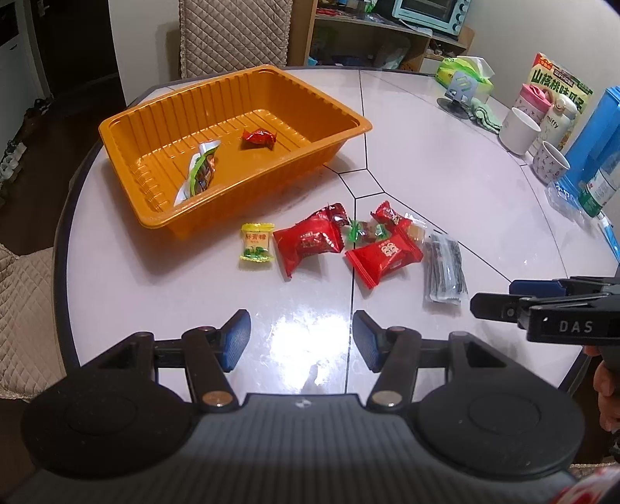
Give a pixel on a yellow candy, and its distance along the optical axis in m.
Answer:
(256, 247), 0.266 m

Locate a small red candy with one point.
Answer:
(257, 138)

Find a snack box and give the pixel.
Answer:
(561, 77)

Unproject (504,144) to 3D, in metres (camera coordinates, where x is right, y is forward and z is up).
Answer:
(0.453, 0.506, 0.227)

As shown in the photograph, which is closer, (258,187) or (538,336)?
(538,336)

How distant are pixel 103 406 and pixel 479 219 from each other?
43.5cm

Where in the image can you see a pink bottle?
(533, 102)

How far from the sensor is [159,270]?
0.255 m

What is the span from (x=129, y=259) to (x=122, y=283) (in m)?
0.027

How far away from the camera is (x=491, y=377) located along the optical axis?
0.058 m

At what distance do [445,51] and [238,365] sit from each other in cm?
163.4

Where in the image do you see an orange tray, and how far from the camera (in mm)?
[350,133], 303 mm

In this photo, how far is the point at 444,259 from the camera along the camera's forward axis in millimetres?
273

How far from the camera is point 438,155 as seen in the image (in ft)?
1.405

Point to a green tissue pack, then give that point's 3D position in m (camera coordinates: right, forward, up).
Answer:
(468, 69), at (0.434, 0.563, 0.462)

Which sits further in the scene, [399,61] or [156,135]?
[399,61]

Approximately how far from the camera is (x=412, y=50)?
107.2 centimetres

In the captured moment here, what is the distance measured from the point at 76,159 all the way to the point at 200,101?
5.261ft

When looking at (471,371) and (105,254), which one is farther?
(105,254)

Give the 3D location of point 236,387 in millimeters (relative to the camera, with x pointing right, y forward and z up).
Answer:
(-53, 208, -114)

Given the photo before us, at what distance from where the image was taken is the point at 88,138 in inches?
55.91

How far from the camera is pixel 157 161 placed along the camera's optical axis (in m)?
0.334

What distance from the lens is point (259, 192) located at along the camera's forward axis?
0.307 m
